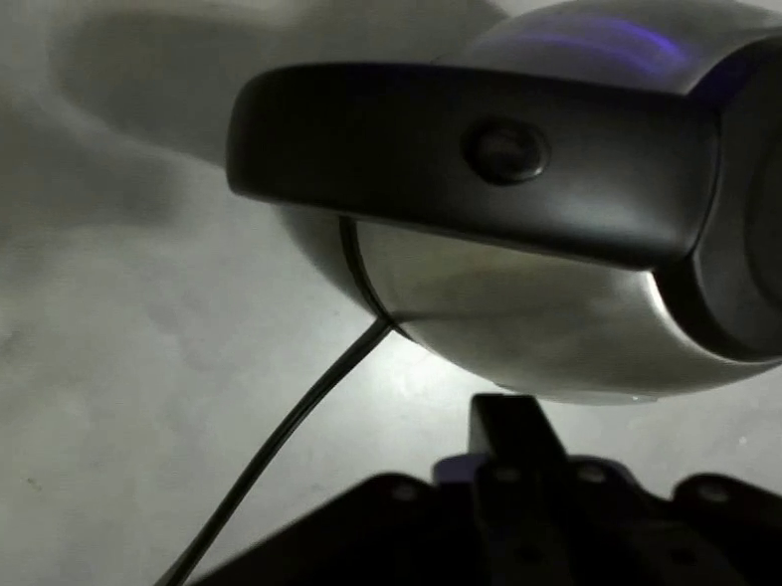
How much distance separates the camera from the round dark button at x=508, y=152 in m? 0.163 meters
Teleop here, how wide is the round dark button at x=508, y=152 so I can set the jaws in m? 0.019 meters
